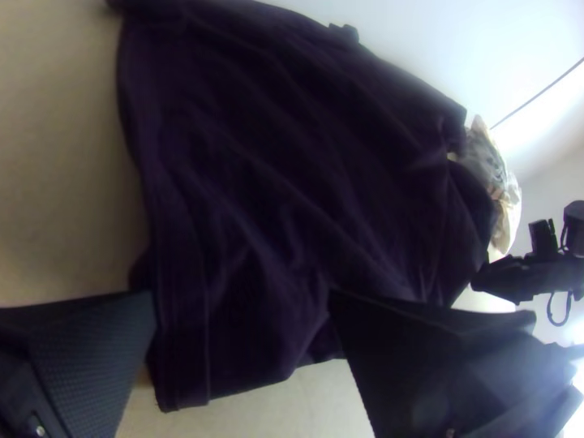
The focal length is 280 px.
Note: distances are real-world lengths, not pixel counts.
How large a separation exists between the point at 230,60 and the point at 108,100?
0.390 ft

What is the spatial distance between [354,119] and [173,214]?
0.219 m

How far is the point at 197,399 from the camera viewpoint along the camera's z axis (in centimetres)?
10.6

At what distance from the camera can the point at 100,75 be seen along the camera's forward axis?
14.8 centimetres

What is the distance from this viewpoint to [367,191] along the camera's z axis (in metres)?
0.254

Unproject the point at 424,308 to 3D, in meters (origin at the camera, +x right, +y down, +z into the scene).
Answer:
(0.038, 0.025, 0.070)

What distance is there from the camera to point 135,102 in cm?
14.9

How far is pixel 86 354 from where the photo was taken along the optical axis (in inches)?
1.85

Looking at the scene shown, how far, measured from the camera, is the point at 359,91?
28.1cm

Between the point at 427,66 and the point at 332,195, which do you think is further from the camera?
the point at 427,66

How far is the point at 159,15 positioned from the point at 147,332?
9.63 inches

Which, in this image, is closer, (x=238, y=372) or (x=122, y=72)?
(x=238, y=372)

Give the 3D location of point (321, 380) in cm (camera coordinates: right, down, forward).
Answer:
(2.3, 10.3, 15.9)

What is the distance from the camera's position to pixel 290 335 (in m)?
0.136

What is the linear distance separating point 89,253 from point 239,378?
0.099m

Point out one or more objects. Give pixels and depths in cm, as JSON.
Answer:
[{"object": "t-shirt", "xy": [280, 186], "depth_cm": 18.1}]

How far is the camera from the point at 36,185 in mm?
101

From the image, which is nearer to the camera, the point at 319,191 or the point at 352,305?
the point at 352,305
